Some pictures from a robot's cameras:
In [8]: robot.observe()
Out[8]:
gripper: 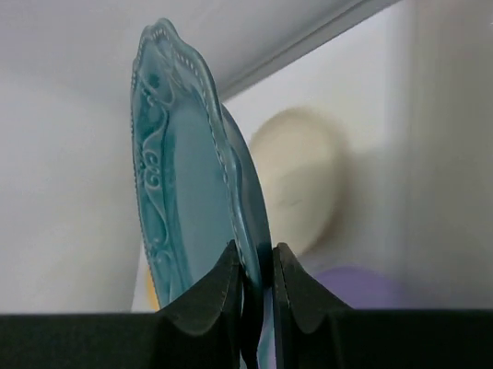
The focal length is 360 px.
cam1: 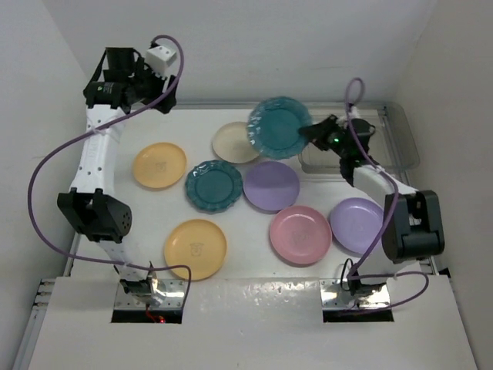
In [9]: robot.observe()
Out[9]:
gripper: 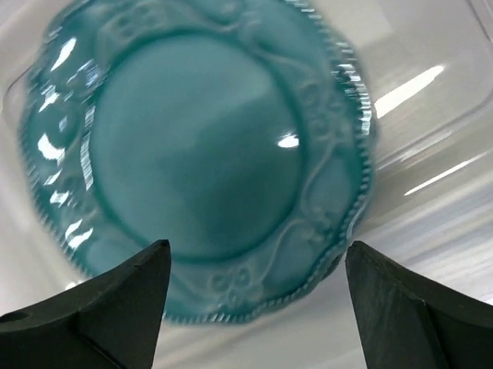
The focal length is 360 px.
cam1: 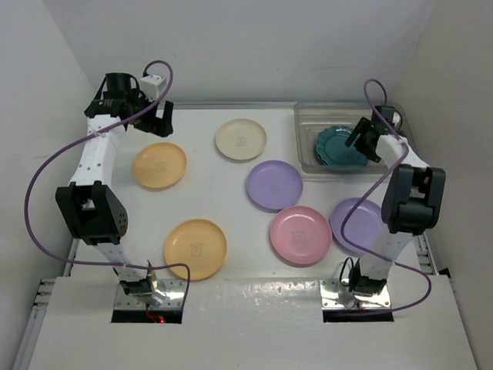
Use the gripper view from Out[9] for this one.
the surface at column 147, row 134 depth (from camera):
9.1in.
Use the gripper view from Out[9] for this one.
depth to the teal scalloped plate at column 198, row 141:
8.8in.
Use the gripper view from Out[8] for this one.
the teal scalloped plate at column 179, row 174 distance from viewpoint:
9.7in.
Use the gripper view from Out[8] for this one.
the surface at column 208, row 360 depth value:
2.0in.
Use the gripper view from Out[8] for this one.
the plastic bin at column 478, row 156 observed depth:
10.9in.
